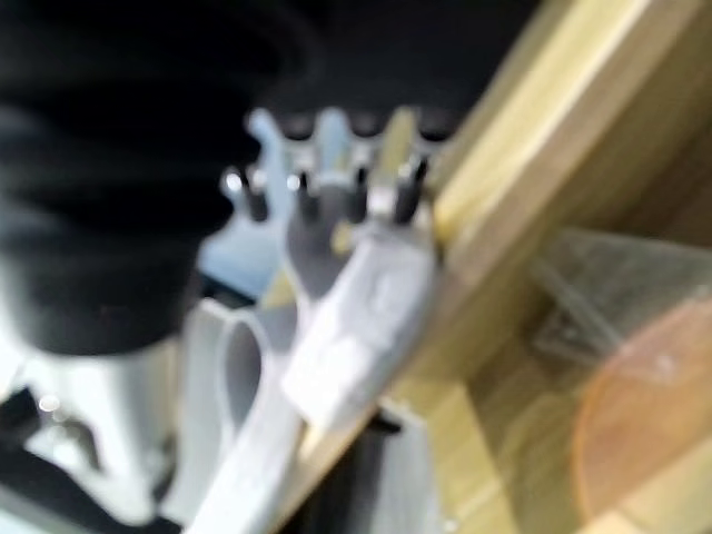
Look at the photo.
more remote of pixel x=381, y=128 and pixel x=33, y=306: pixel x=381, y=128
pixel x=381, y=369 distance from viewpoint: 12 cm
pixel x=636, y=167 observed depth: 20 cm
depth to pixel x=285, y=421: 16 cm
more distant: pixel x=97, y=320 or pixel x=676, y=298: pixel x=676, y=298
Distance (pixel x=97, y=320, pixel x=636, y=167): 27 cm
